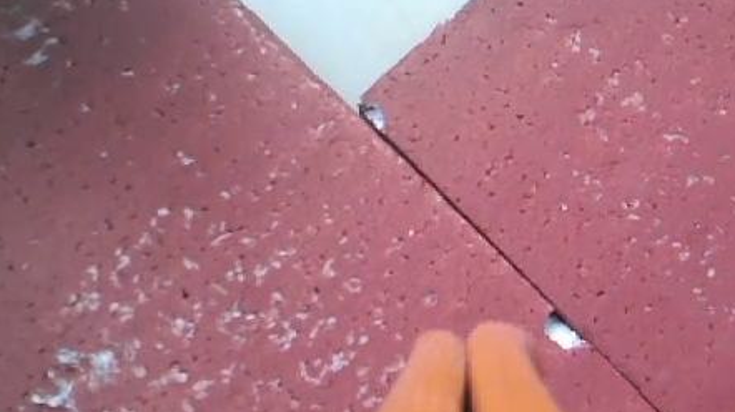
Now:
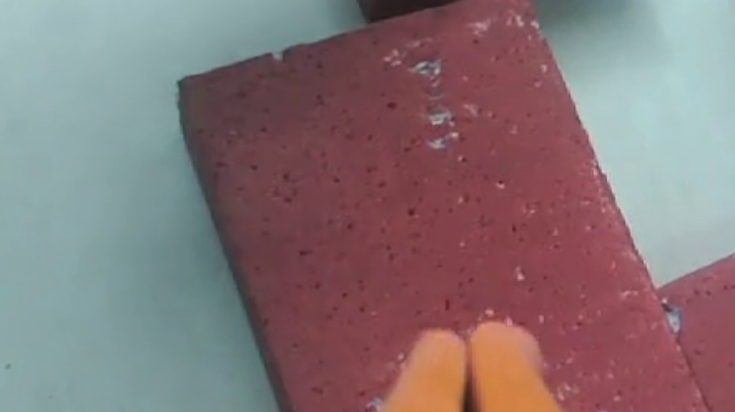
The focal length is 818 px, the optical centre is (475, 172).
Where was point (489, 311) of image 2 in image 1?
[162, 211]
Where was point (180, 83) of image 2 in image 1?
out of view
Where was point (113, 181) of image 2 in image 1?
out of view
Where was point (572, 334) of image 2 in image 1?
[265, 189]
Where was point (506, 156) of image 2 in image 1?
[127, 38]
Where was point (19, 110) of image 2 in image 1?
out of view
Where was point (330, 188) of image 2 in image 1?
out of view
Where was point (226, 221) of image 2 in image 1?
out of view
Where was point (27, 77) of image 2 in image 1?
out of view
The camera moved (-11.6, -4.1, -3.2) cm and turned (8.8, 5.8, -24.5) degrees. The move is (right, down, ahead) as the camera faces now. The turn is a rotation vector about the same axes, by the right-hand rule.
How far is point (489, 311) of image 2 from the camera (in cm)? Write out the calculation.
In image 1: (162, 211)
Lens distortion: small
With the camera's turn undone = (162, 211) rotated by (-8.8, -5.8, 24.5) degrees = (48, 180)
Shift in x = 48 - 489 = -441 px
Pixels from centre = 48 - 475 = -427 px
Depth = (focal length · move right - pixels from centre · move ahead) / shift = (818 · (-11.6) - (-427) · (-3.2)) / (-441) = (-9488.8 - 1366.4) / (-441) = -10855.2 / (-441) = 24.6 cm
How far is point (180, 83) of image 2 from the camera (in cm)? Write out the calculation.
In image 1: out of view, so can't triangulate
Depth by eye ≈ 24.3 cm
